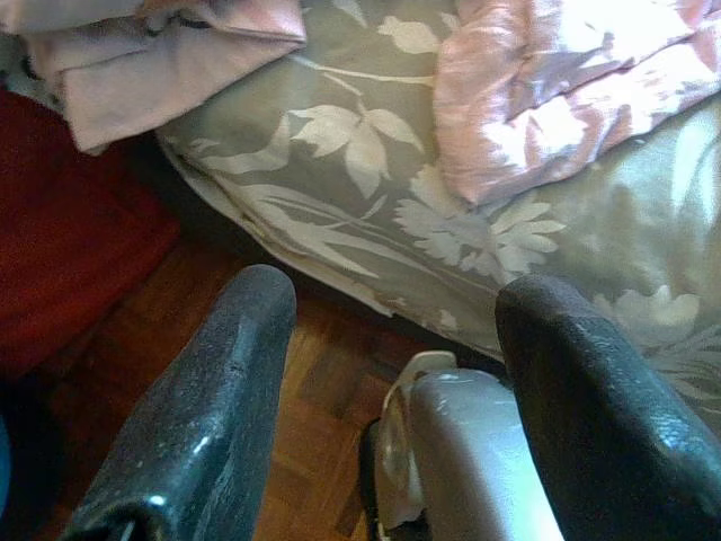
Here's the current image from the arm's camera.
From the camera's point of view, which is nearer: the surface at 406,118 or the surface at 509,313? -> surface at 509,313
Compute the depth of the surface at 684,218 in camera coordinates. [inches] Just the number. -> 10.4
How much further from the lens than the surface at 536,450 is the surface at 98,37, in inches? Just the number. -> 7.2
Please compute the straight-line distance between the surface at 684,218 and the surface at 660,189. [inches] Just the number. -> 0.8
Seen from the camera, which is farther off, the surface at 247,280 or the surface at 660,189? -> surface at 660,189
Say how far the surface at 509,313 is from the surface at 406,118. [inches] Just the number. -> 8.2
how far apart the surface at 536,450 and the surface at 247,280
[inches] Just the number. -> 2.5
